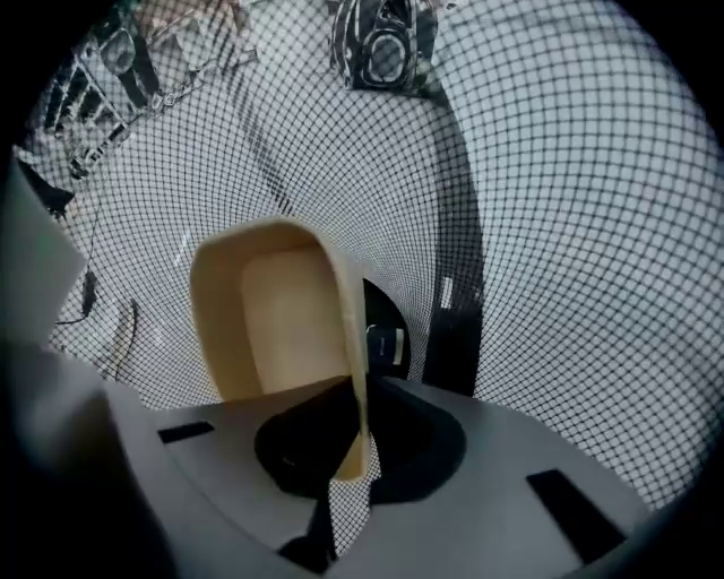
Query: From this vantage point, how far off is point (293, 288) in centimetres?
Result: approximately 12.5 cm
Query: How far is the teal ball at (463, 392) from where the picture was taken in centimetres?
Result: I don't see a teal ball.
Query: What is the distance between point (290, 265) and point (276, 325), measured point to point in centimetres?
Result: approximately 5.1 cm
